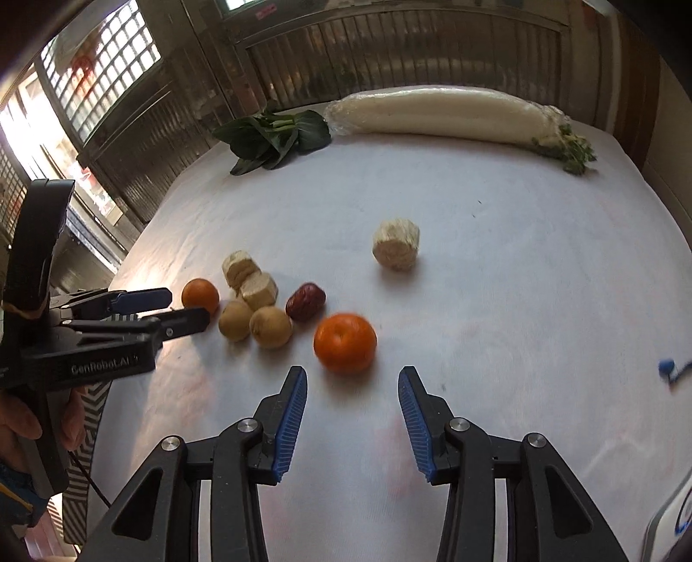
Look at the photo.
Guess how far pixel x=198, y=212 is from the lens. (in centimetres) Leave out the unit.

31

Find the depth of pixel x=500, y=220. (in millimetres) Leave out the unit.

179

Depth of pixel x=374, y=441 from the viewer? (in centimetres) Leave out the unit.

13

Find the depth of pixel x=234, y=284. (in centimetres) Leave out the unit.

19

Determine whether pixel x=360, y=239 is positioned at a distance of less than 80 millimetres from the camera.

No

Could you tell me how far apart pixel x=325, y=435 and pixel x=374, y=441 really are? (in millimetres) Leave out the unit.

27

